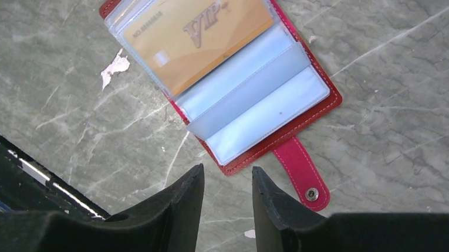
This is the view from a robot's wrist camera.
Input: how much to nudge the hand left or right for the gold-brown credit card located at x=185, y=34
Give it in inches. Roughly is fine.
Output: left: 1
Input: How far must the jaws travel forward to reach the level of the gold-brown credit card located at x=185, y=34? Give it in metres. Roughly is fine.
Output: 0.08
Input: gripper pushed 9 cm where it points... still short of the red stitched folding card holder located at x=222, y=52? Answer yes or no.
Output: No.
